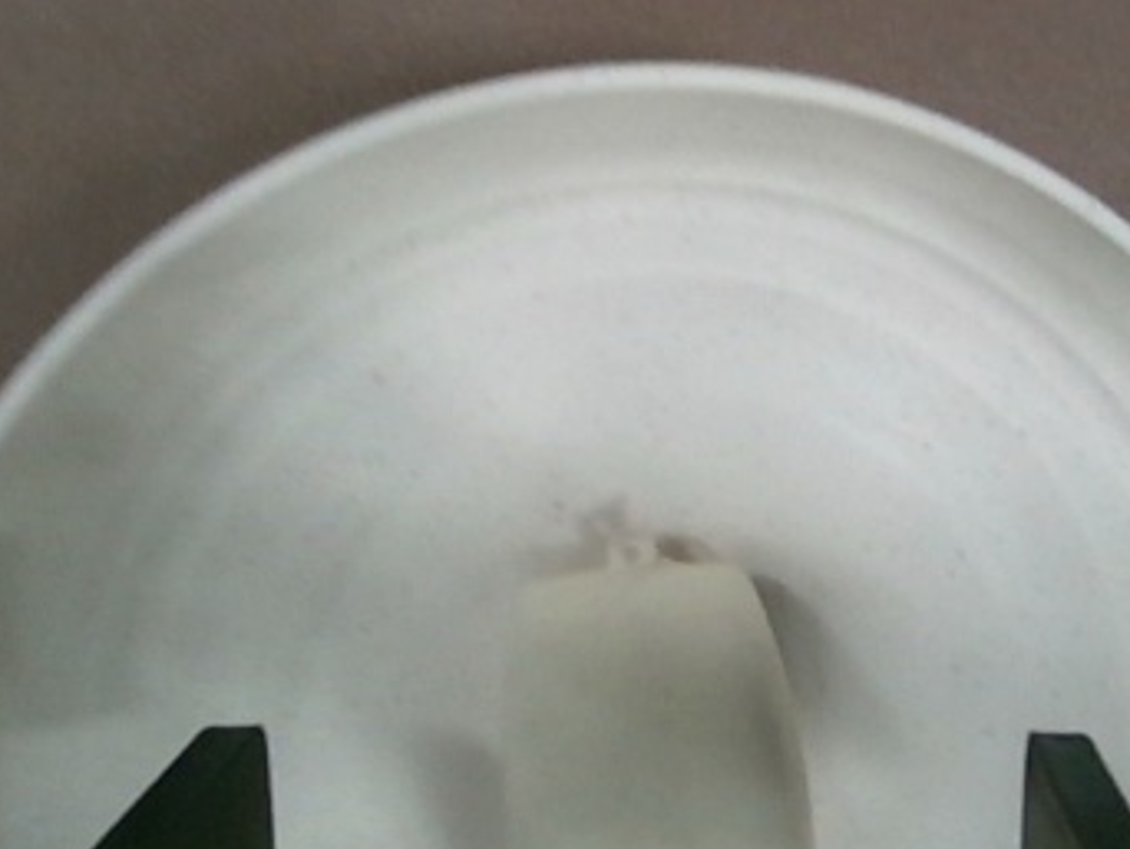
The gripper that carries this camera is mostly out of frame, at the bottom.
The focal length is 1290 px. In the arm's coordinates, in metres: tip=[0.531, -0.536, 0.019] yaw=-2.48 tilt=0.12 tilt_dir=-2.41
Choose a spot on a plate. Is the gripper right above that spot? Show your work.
Plate: pixel (252, 381)
Where the gripper would land: (647, 808)
Offset right in the image ≈ -0.049 m
Offset up in the image ≈ 0.056 m
Image right, in the arm's axes = (cos(yaw), sin(yaw)) = (cos(-2.48), sin(-2.48)) = (-0.789, -0.614)
Image up, in the arm's axes = (-sin(yaw), cos(yaw)) = (0.614, -0.789)
Move = offset right × image right + offset up × image up = -0.049 × (-0.789, -0.614) + 0.056 × (0.614, -0.789) = (0.073, -0.014) m
New position = tip + move = (0.531, -0.536) + (0.073, -0.014) = (0.604, -0.550) m
Distance to move = √(0.073² + (-0.014)²) = 0.074 m
Lined up (within 0.02 m)? 0.074 ≥ 0.02, so no
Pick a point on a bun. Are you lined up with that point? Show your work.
Bun: pixel (649, 791)
Where the gripper would land: (647, 808)
Offset right in the image ≈ 0.000 m
Offset up in the image ≈ 0.006 m
Image right, in the arm's axes = (cos(yaw), sin(yaw)) = (cos(-2.48), sin(-2.48)) = (-0.789, -0.614)
Image up, in the arm's axes = (-sin(yaw), cos(yaw)) = (0.614, -0.789)
Move = offset right × image right + offset up × image up = 0.000 × (-0.789, -0.614) + 0.006 × (0.614, -0.789) = (0.004, -0.005) m
New position = tip + move = (0.531, -0.536) + (0.004, -0.005) = (0.535, -0.541) m
Distance to move = √(0.004² + (-0.005)²) = 0.006 m
Lined up (within 0.02 m)? 0.006 < 0.02, so yes
